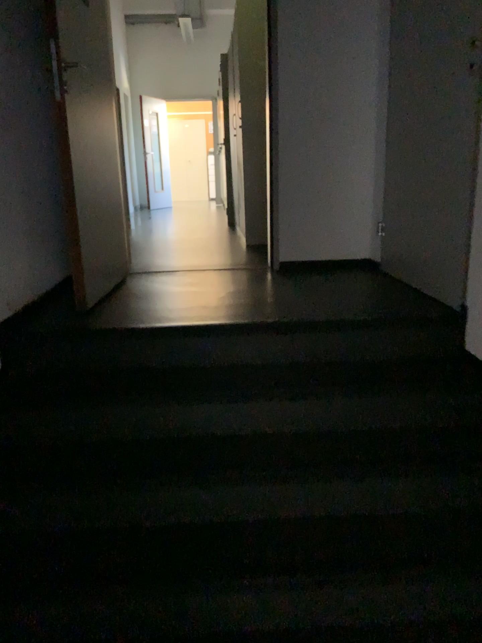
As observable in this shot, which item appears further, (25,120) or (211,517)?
(25,120)

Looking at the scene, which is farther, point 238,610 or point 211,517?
point 211,517

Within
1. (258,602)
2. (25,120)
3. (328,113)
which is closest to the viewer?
(258,602)

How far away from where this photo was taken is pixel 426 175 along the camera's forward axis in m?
2.43

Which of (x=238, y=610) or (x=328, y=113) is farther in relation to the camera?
(x=328, y=113)

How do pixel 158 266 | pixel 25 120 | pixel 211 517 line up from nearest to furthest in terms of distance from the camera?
pixel 211 517 → pixel 25 120 → pixel 158 266

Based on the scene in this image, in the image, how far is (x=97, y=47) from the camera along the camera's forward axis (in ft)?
7.94

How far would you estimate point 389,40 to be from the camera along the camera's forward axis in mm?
2922

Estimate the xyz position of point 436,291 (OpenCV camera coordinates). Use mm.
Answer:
(867, -101, 2371)

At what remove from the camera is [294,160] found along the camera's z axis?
3.18m

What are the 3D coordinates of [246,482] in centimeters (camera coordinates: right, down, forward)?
(2, 53, 172)

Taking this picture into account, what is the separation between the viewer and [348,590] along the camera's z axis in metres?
1.51

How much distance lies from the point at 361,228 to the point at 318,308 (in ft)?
3.76

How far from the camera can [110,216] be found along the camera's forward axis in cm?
262

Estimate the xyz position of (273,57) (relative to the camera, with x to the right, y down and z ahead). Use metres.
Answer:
(0.19, -1.45, 3.06)

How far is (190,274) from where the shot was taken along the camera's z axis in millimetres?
3234

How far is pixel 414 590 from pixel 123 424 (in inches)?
42.3

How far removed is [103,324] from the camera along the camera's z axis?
7.25 ft

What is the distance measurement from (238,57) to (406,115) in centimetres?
233

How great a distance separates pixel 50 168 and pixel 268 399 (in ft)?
5.64

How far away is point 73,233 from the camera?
107 inches

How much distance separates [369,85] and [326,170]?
1.74 ft

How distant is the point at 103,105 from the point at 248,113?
2.17 meters
